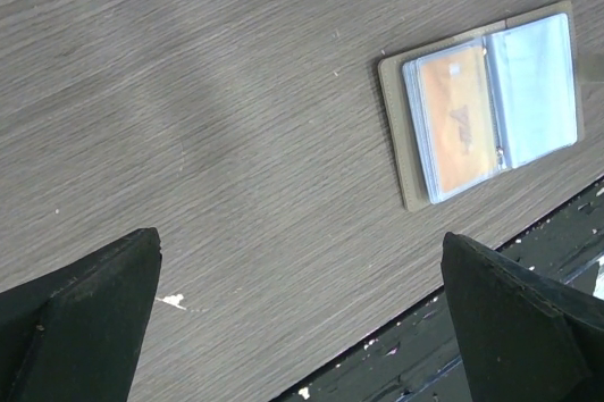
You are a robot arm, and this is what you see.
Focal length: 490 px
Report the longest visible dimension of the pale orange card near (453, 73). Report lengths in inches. 3.4 inches.
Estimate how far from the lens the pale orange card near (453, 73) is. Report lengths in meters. 0.309 meters.
